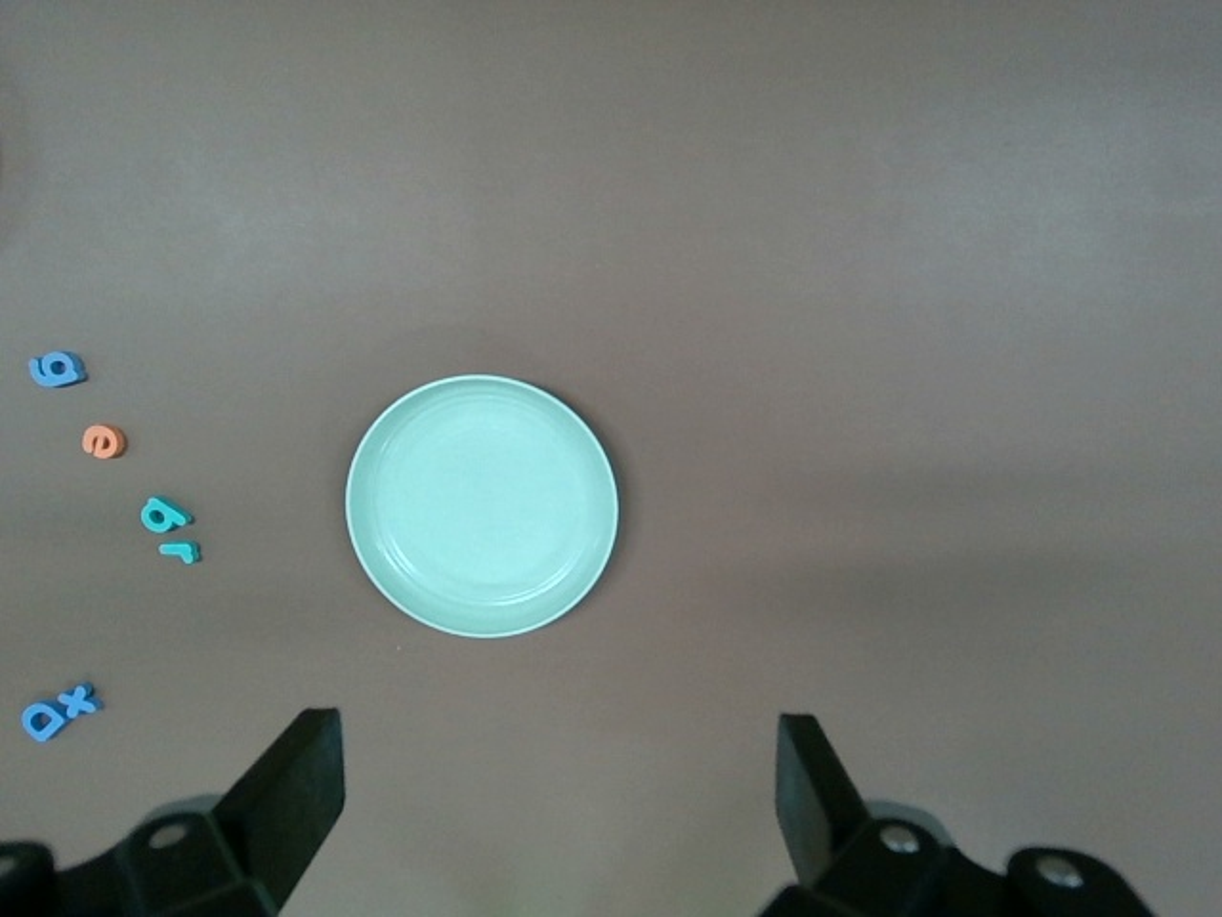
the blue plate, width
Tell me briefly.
roughly 19.9cm
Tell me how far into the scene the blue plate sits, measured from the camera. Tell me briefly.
Somewhere near 55.8cm.
